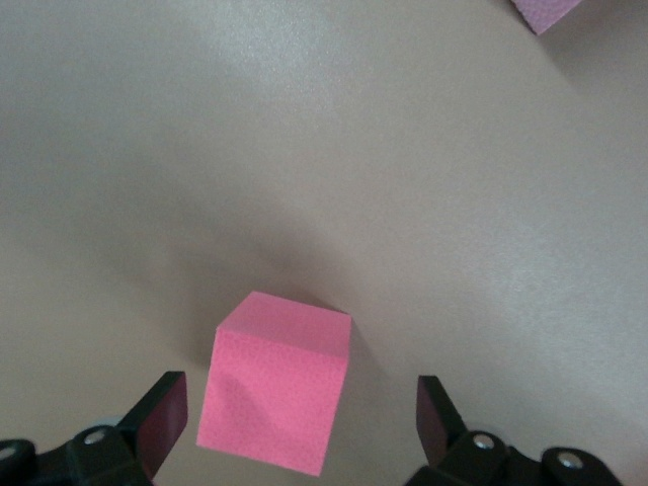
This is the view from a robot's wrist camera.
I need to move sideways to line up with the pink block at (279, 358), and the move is 10 mm left.
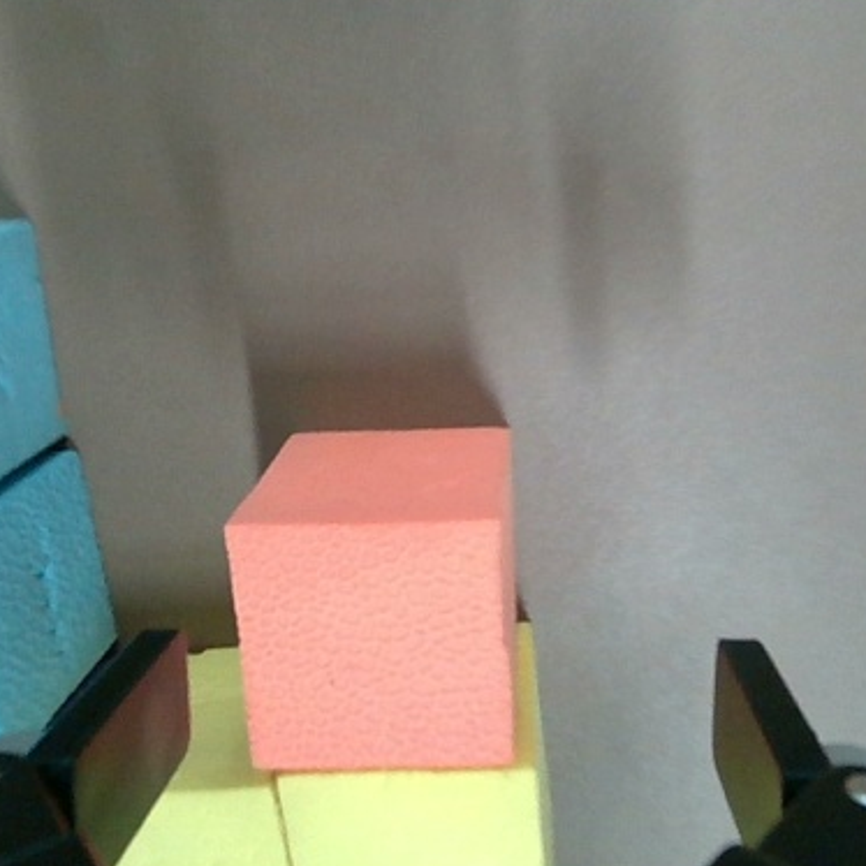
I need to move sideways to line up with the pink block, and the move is 17 mm left.
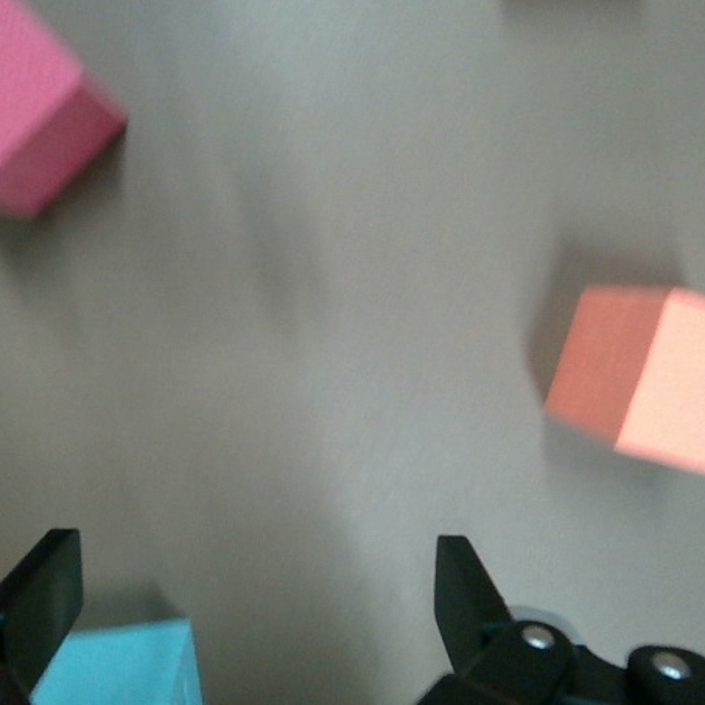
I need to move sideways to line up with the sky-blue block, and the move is 72 mm left.
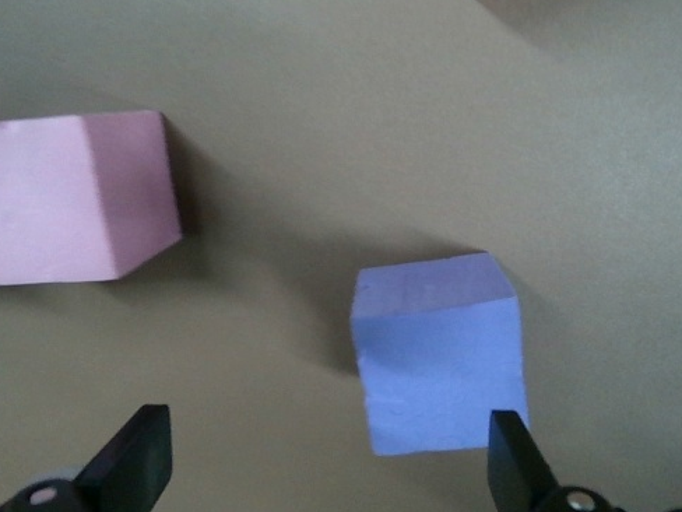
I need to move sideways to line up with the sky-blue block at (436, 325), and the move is 35 mm right.
